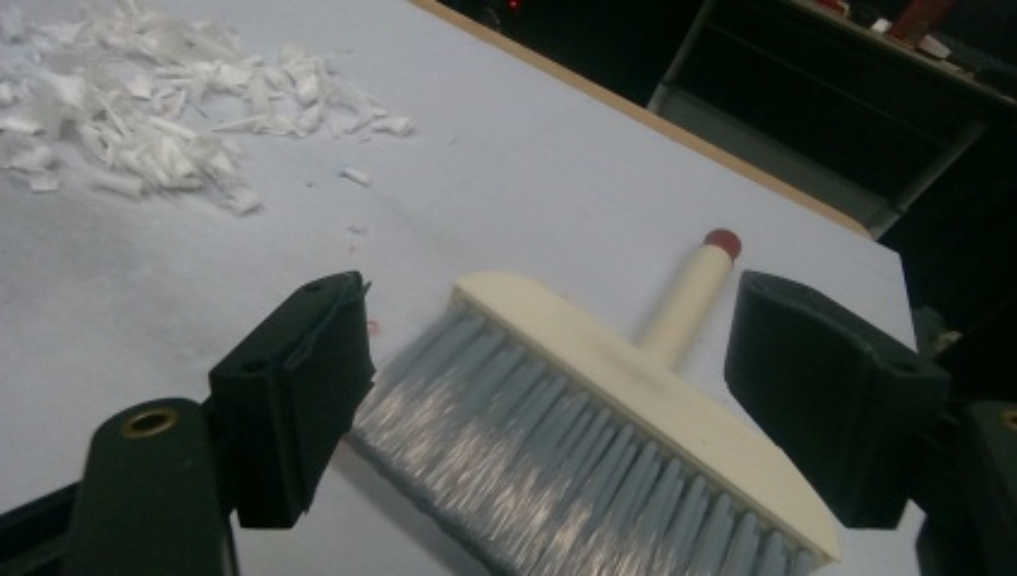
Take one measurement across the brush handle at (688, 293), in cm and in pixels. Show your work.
Real size ≈ 2.3 cm
Opposite edges: (671, 283), (710, 306)
Size in pixels = √((710 - 671)² + (306 - 283)²) = 45 px
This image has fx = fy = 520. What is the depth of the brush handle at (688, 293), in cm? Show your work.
Depth = focal length × real size / size in pixels = 520 × 2.3 / 45 = 26.6 cm
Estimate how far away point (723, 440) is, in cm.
18.8
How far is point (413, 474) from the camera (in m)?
0.157
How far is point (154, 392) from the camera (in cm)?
16.0
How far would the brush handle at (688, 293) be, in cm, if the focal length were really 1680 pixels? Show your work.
Depth = focal length × real size / size in pixels = 1680 × 2.3 / 45 = 85.9 cm
